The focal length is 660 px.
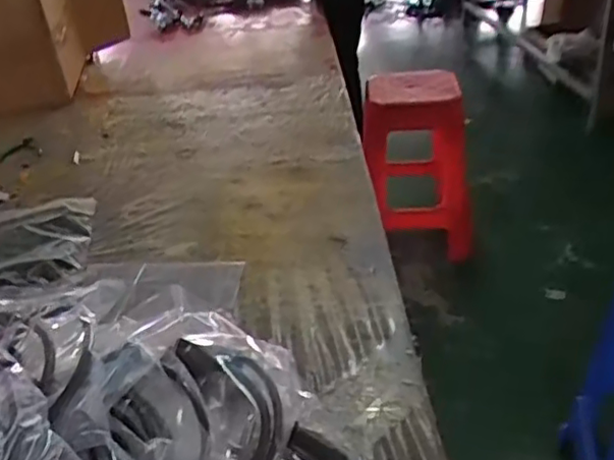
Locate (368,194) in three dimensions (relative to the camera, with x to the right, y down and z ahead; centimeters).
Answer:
(10.9, -6.3, 118.7)

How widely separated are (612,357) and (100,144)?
3.806ft

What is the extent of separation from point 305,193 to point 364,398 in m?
0.509

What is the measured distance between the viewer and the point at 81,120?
4.889 feet

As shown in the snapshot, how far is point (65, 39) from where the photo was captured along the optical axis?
1730 mm

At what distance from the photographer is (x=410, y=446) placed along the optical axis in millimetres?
653

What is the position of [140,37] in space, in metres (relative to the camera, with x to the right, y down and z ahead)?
(-0.619, -0.716, 2.402)

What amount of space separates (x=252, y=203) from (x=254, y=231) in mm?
118

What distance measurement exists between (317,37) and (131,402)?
194.0cm

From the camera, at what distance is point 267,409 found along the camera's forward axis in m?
0.627

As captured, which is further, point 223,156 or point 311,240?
point 223,156

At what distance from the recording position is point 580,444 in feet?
4.786

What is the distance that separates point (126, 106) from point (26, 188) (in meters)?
0.468

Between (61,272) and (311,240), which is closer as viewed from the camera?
(61,272)

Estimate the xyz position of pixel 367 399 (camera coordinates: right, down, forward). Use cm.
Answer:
(6.4, 18.2, 71.0)

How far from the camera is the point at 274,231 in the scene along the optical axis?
104.3 centimetres

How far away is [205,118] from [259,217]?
541 mm

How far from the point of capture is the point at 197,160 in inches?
52.42

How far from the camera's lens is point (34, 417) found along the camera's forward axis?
0.481 metres

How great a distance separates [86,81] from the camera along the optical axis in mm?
1876

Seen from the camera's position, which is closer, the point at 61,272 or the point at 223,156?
the point at 61,272

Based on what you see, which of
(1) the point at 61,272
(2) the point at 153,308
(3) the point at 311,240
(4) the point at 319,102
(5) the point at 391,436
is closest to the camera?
(5) the point at 391,436

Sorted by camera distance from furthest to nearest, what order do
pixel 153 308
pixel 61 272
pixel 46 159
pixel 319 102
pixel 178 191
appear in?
pixel 319 102 → pixel 46 159 → pixel 178 191 → pixel 61 272 → pixel 153 308
